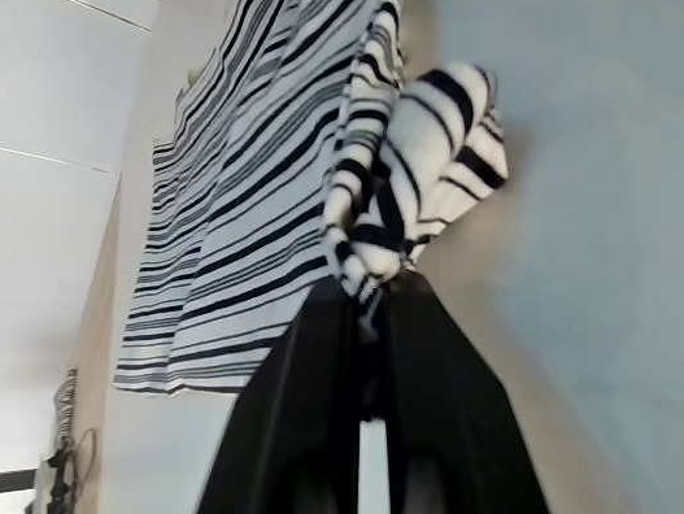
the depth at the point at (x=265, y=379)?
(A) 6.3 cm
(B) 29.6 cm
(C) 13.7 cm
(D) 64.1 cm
A
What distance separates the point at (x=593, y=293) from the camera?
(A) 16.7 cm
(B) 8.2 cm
B
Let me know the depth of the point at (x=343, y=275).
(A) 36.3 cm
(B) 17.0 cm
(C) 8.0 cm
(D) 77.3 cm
C
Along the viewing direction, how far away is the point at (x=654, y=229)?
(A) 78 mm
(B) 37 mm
A
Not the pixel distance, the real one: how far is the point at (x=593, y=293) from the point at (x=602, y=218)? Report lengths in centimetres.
1.6 cm
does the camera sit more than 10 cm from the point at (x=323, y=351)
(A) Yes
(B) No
B
